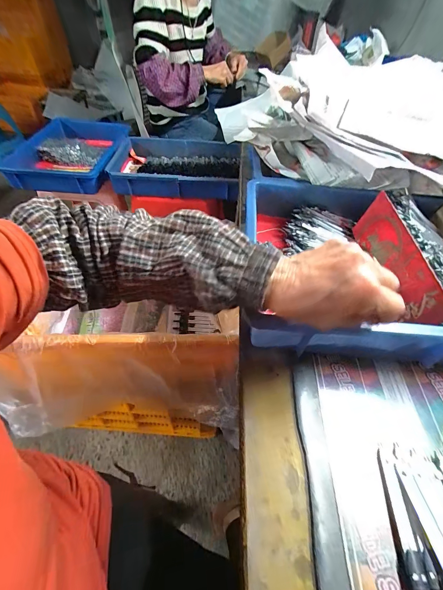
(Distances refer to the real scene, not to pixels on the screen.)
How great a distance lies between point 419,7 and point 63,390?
4.974 feet

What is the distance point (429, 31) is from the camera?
95.4 cm

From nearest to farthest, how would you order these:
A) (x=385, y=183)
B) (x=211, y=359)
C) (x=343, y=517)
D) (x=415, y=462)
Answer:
(x=343, y=517) < (x=415, y=462) < (x=385, y=183) < (x=211, y=359)

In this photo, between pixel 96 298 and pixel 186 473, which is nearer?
pixel 96 298

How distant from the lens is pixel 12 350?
0.441 meters

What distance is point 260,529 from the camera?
0.736 ft

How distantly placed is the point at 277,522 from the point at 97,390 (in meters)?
0.475

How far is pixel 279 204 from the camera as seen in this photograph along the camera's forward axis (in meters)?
0.485

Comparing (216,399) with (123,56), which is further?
(123,56)

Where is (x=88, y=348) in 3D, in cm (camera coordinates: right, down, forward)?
(-22.8, 9.2, 46.8)

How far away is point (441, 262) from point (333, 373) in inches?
7.46

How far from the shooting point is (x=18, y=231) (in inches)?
8.95

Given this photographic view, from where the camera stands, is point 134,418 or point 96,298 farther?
point 134,418

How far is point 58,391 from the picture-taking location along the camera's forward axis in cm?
57.2

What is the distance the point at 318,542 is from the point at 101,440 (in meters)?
0.805

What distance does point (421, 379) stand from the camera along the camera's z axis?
318 millimetres

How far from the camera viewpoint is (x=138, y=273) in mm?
252

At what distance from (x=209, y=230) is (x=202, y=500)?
77.9 centimetres

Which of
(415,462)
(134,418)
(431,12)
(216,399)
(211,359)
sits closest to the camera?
(415,462)

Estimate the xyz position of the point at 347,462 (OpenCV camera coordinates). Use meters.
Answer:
(0.119, 0.159, 0.259)

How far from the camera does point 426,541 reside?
219mm

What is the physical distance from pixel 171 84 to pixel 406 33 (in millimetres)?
820

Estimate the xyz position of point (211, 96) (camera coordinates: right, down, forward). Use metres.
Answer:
(-0.041, -0.837, 1.147)
